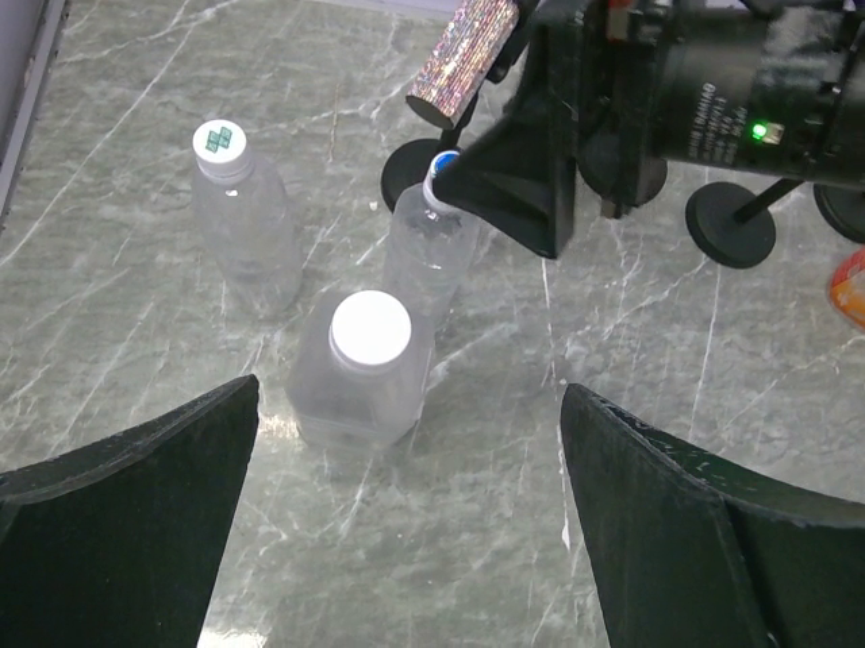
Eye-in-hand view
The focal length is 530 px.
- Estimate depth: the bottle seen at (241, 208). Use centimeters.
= 32.5
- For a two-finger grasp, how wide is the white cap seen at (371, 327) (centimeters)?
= 4.0
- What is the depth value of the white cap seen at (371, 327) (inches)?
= 10.1
